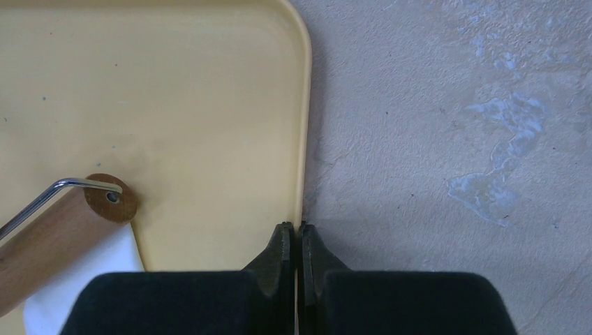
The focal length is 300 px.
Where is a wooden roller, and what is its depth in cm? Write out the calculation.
Pixel: (85, 216)
Edges: (38, 216), (72, 262)
Size in the image = sqrt((72 - 38)**2 + (262 - 216)**2) = 57 px
Physical size ~ 2.9 cm
Depth = focal length * physical size / size in the image = 300 * 2.9 / 57 = 15.3 cm
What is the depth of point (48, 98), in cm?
17.3
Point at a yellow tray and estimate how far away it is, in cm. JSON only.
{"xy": [155, 87], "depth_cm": 16.1}
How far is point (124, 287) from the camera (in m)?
0.033
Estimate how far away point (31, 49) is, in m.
0.172
